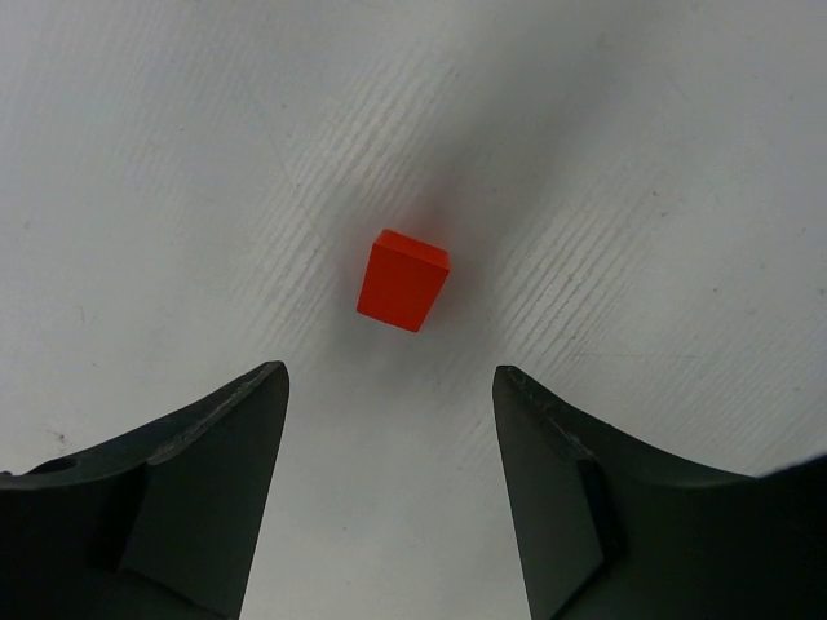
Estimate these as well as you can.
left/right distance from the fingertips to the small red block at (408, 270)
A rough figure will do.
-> right: 5 mm
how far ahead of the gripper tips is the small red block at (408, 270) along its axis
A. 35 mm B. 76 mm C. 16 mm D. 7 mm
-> A.
